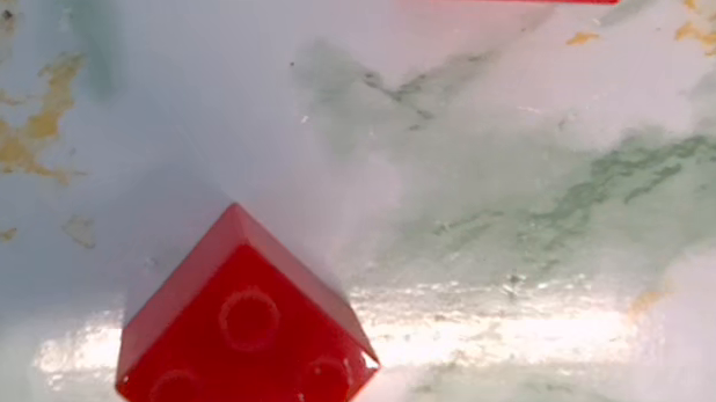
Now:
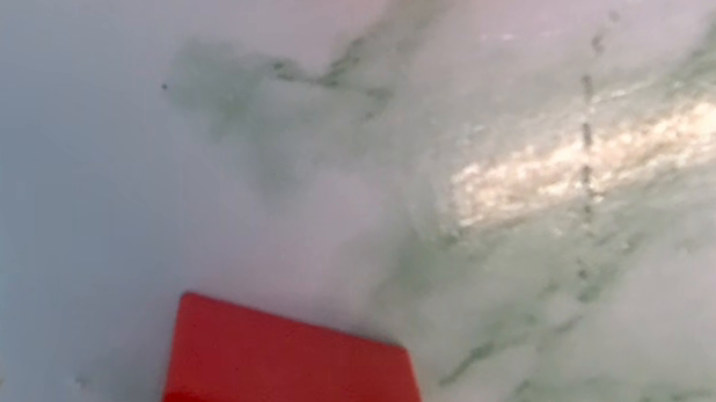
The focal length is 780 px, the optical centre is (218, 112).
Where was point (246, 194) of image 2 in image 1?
[320, 156]
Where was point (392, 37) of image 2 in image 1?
[444, 81]
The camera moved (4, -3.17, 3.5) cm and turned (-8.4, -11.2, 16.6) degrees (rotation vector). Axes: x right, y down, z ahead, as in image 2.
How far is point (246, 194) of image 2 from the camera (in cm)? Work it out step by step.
In image 1: (320, 156)
Lens distortion: small
Without the rotation = (320, 156) rotated by (8.4, 11.2, -16.6) degrees = (472, -14)
Disparity in x = 472 - 246 = 226 px
Pixels from centre = 472 - 218 = 254 px
Depth = (focal length × move right - pixels from centre × move ahead) / disparity = (780 × 4 - 254 × 3.5) / 226 = (3120 - 889) / 226 = 2231 / 226 = 9.9 cm
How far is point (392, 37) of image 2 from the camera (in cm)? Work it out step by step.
In image 1: (444, 81)
Lens distortion: small
Without the rotation = (444, 81) rotated by (8.4, 11.2, -16.6) degrees = (589, -135)
Disparity in x = 589 - 392 = 197 px
Pixels from centre = 589 - 218 = 371 px
Depth = (focal length × move right - pixels from centre × move ahead) / disparity = (780 × 4 - 371 × 3.5) / 197 = (3120 - 1298.5) / 197 = 1821.5 / 197 = 9.2 cm
